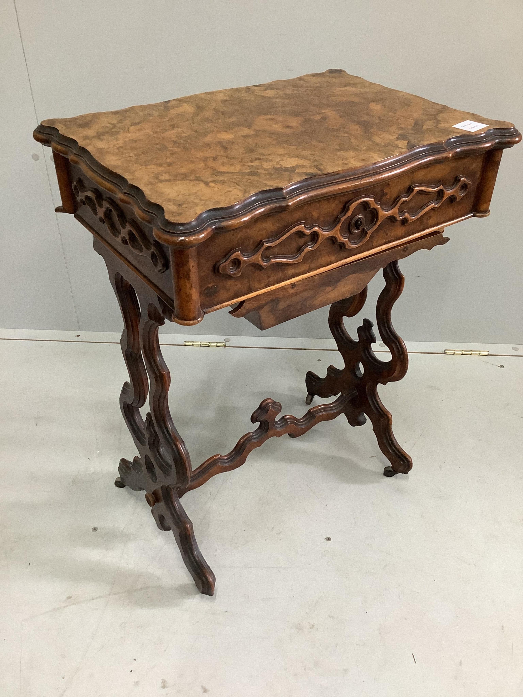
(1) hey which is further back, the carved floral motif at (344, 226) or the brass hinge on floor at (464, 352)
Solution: brass hinge on floor
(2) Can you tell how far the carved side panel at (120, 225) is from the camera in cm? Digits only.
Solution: 116.5
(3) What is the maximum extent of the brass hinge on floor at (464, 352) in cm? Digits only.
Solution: 10.2
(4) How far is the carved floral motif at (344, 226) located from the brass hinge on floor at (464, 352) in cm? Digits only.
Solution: 94.4
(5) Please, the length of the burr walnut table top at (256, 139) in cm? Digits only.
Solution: 64.0
